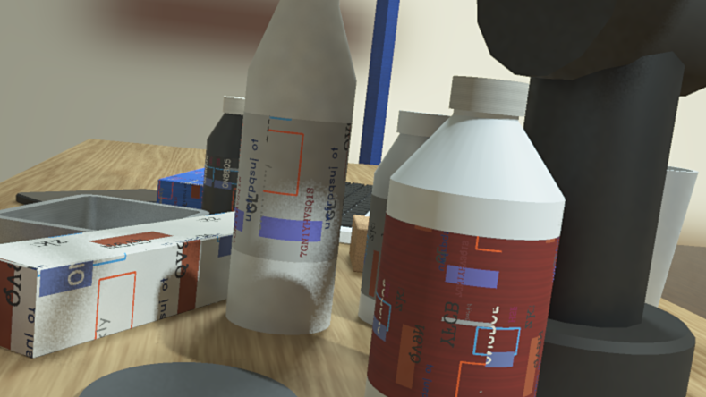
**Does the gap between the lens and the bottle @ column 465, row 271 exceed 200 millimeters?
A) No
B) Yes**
B

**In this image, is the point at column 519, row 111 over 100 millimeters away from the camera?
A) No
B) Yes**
B

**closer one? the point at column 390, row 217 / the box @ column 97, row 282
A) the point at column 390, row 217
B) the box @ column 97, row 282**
A

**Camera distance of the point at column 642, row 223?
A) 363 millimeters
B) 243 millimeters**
A

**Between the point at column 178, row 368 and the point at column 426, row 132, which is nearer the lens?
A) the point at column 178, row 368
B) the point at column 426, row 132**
A

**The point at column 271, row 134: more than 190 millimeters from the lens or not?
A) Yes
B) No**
A

